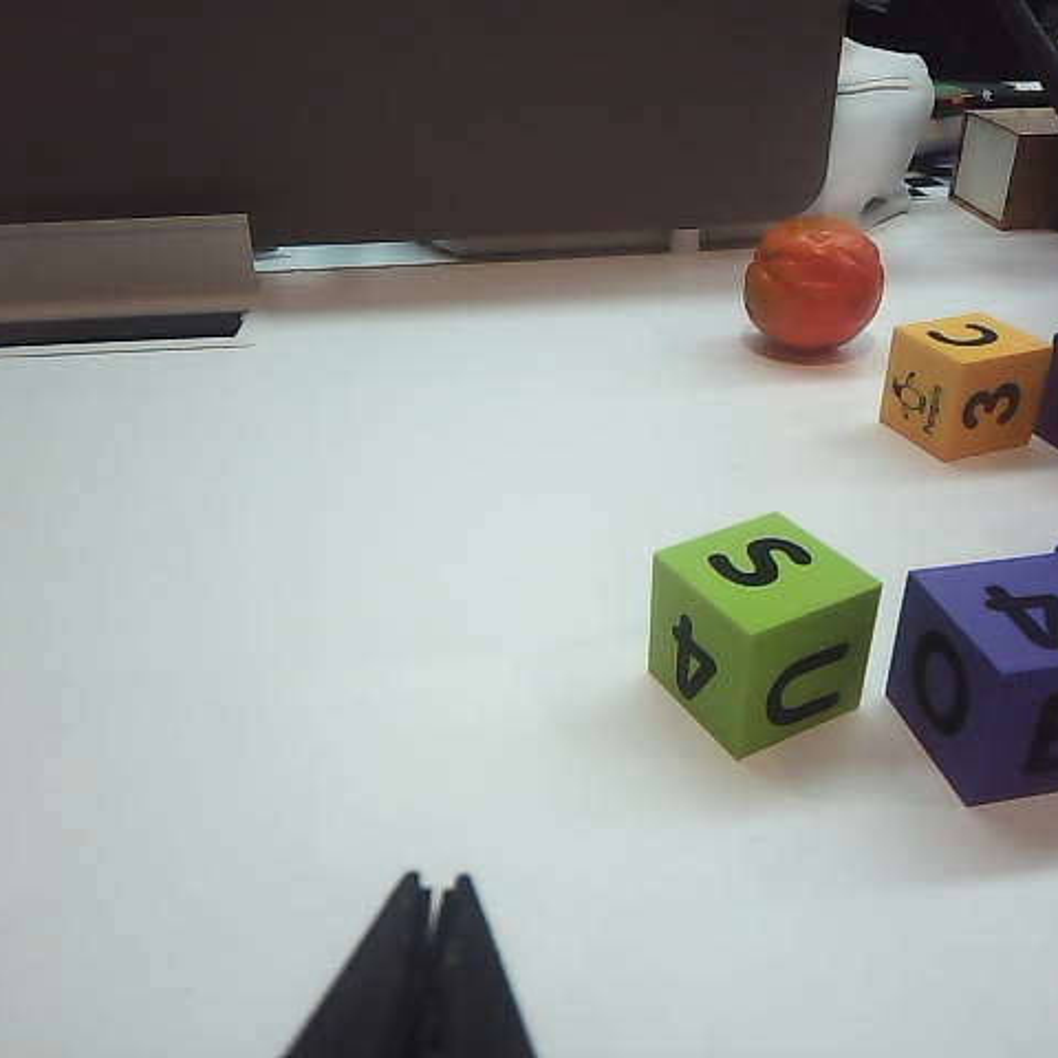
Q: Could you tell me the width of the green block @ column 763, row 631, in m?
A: About 0.082 metres
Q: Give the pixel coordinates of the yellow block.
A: column 962, row 386
